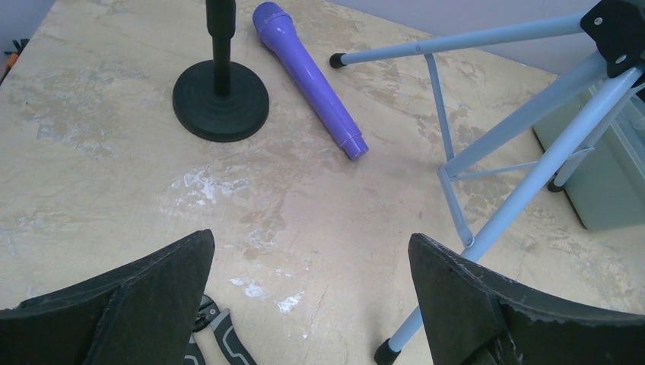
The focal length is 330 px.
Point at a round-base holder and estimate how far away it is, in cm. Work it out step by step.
Location: (220, 118)
Endpoints: (173, 101), (268, 101)
Size in pixels = 268 − 173 = 95 px
Actual size ≈ 10.6 cm
Distance from the camera = focal length × actual size ÷ size in pixels = 330 × 10.6 ÷ 95 = 36.8 cm
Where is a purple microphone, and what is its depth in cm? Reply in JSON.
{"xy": [271, 19], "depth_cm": 41.1}
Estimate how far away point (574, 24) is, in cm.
22.5
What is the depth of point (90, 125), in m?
0.34
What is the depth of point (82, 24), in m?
0.38
